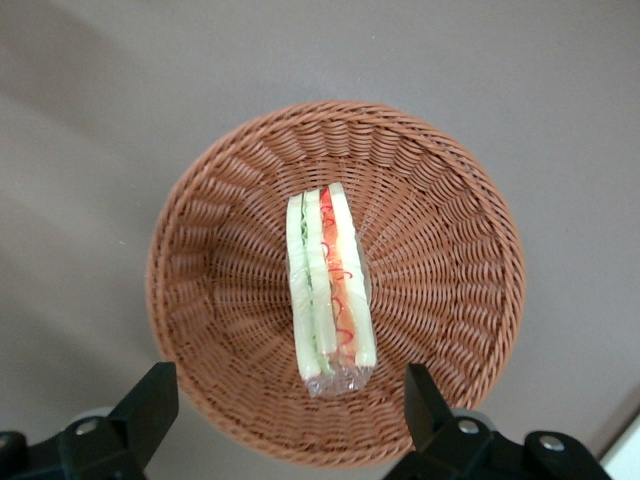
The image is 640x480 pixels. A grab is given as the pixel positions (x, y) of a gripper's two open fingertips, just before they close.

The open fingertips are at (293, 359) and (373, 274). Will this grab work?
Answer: No

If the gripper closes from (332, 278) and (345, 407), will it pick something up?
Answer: No

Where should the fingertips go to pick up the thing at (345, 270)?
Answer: [[281, 310], [380, 301]]

